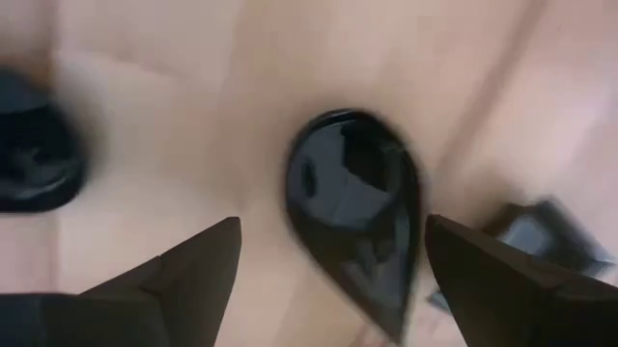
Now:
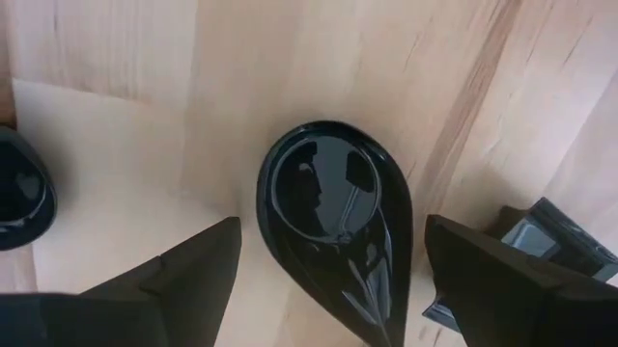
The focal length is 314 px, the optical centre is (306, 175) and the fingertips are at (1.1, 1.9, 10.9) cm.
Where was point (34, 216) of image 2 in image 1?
[63, 182]
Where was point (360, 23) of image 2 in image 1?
[394, 18]
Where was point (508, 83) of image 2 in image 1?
[523, 84]
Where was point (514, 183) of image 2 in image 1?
[517, 182]
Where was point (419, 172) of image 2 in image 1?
[433, 166]
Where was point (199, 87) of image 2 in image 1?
[231, 68]
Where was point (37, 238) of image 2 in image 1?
[66, 206]
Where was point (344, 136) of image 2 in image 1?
[367, 125]
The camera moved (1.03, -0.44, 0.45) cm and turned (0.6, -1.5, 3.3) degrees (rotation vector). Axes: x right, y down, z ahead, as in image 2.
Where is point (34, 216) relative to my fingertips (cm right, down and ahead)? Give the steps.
Same point in image 1: (63, 182)
Lens distortion: small
Corrected for the turn = (63, 182) rotated by (-0.6, 1.5, -3.3) degrees = (77, 199)
Shift in x = 77 - 34 = 43 px
Pixels from centre = 77 - 306 = -229 px
Depth = (focal length · move right - pixels from centre · move ahead) / shift = (314 · 1.03 - (-229) · 0.45) / 43 = (323.42 - (-103.05)) / 43 = 426.47 / 43 = 9.9 cm
Right of the camera = (x - centre x) · depth / focal length = (34 - 306) · 9.9 / 314 = -8.6 cm
Down from the camera = (y - centre y) · depth / focal length = (216 - 175) · 9.9 / 314 = 1.3 cm
Offset = (right, down, depth) - fingertips = (-8.6, 1.3, 9.9) - (1.1, 1.9, 10.9) = (-9.7, -0.6, -1.0) cm
Between the fingers? no
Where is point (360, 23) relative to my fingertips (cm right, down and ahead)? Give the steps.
Same point in image 1: (394, 18)
Lens distortion: small
Corrected for the turn = (394, 18) rotated by (-0.6, 1.5, -3.3) degrees = (393, 16)
Shift in x = 393 - 360 = 33 px
Pixels from centre = 393 - 306 = 87 px
Depth = (focal length · move right - pixels from centre · move ahead) / shift = (314 · 1.03 - 87 · 0.45) / 33 = (323.42 - 39.15) / 33 = 284.27 / 33 = 8.6 cm
Right of the camera = (x - centre x) · depth / focal length = (360 - 306) · 8.6 / 314 = 1.5 cm
Down from the camera = (y - centre y) · depth / focal length = (23 - 175) · 8.6 / 314 = -4.2 cm
Offset = (right, down, depth) - fingertips = (1.5, -4.2, 8.6) - (1.1, 1.9, 10.9) = (0.4, -6.1, -2.3) cm
Between the fingers? no
